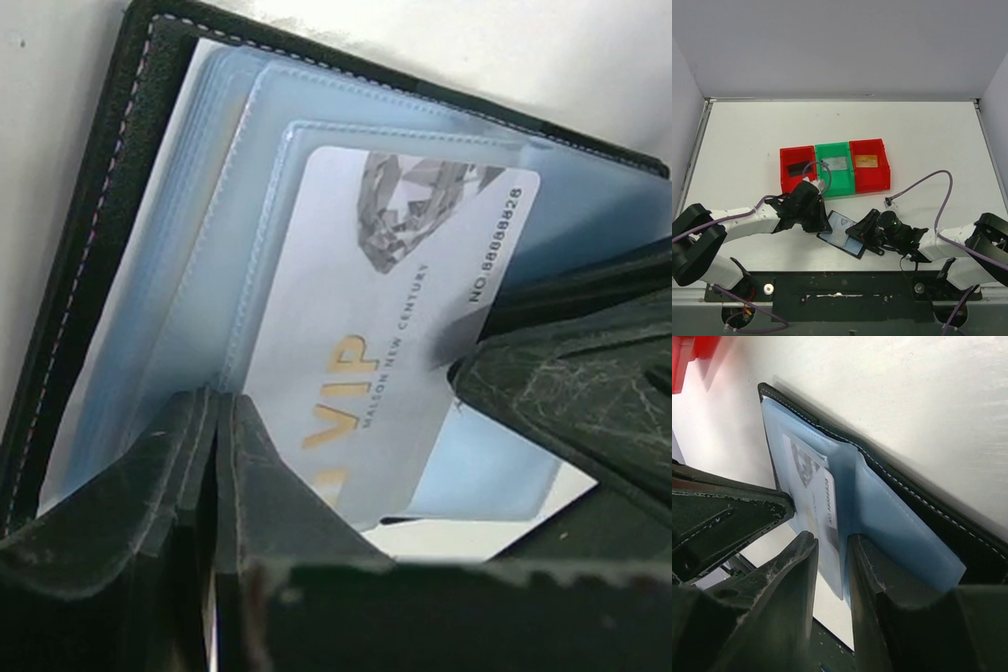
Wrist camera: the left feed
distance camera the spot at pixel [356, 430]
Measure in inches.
About 6.7 in.
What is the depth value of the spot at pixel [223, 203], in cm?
Around 12.8 cm.
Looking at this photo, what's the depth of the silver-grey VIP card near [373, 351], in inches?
Roughly 6.4 in from the viewpoint.
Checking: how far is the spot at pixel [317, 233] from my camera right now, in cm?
About 14.1 cm.
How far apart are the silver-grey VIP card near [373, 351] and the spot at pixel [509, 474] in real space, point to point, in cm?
Just about 6.5 cm.
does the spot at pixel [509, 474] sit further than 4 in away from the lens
Yes.
